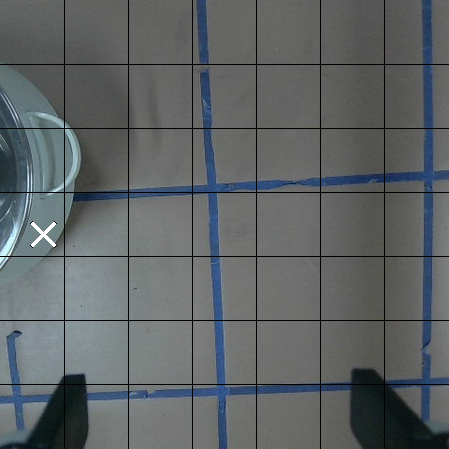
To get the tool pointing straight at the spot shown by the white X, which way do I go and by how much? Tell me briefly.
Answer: The offset is 145mm to the left and 26mm up.
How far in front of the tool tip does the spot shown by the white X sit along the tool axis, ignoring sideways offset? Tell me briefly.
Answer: Around 251mm forward.
